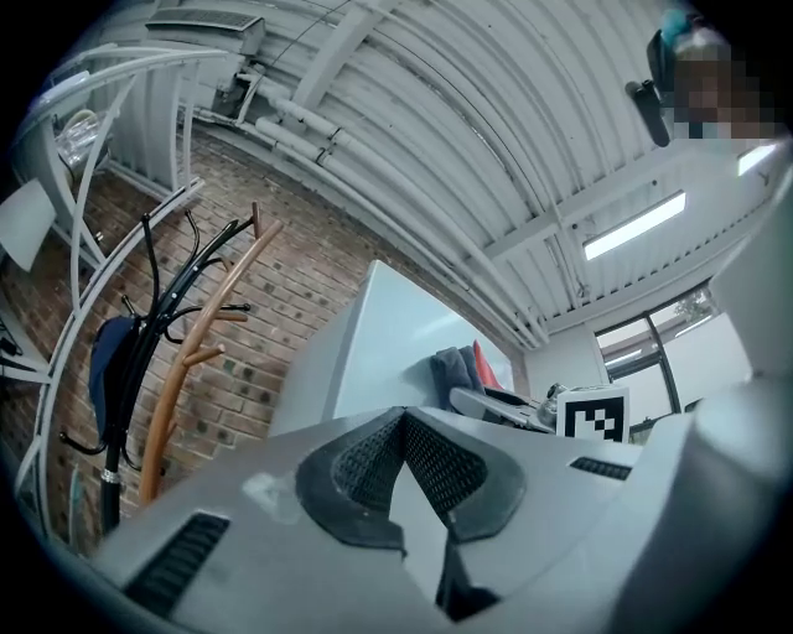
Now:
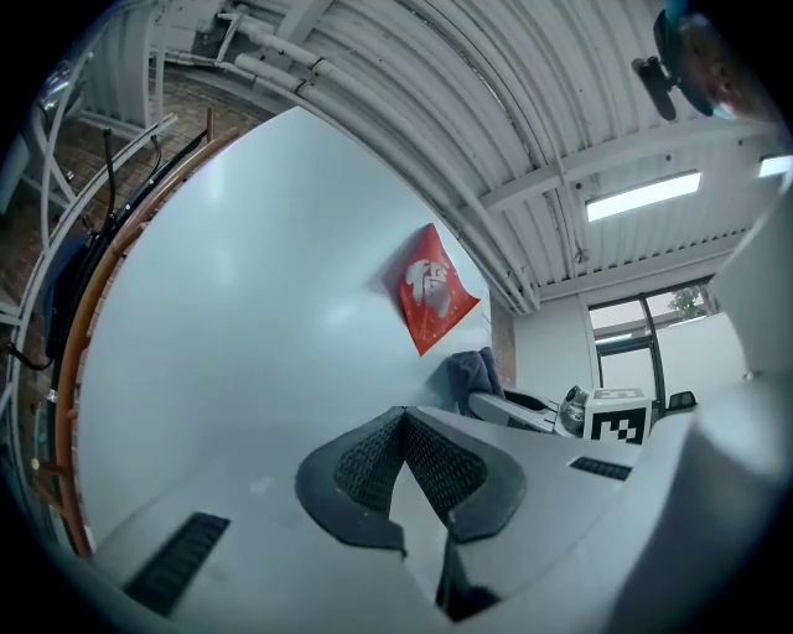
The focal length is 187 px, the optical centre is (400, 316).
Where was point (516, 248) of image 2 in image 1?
[520, 288]
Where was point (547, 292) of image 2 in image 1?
[554, 325]
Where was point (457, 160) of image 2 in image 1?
[462, 217]
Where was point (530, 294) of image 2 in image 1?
[538, 329]
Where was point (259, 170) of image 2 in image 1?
[383, 356]
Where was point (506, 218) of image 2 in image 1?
[511, 266]
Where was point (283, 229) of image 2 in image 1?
[410, 401]
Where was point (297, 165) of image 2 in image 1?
[402, 339]
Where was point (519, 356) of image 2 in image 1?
[533, 390]
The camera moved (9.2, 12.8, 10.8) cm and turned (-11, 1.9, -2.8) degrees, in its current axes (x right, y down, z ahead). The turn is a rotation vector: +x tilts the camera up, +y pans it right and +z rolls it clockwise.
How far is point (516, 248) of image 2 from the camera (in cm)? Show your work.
Same point in image 1: (520, 288)
Lens distortion: too large to triangulate
Depth ≈ 193.4 cm
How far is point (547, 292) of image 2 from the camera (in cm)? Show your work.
Same point in image 1: (554, 325)
Lens distortion: too large to triangulate
Depth ≈ 240.2 cm
